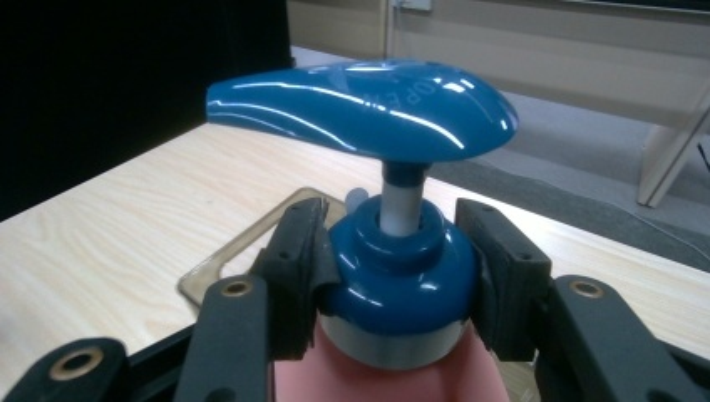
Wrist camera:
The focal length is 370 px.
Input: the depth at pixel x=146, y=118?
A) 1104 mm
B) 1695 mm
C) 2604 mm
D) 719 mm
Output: A
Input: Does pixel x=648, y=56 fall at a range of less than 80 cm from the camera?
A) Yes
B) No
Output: B
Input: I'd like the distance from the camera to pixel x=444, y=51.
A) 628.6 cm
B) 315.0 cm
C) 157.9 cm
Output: C
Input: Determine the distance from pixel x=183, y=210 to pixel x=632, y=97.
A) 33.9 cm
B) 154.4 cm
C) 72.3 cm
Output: B
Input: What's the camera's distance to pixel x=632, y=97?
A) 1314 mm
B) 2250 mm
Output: A
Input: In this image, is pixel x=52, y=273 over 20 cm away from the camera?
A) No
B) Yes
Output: B
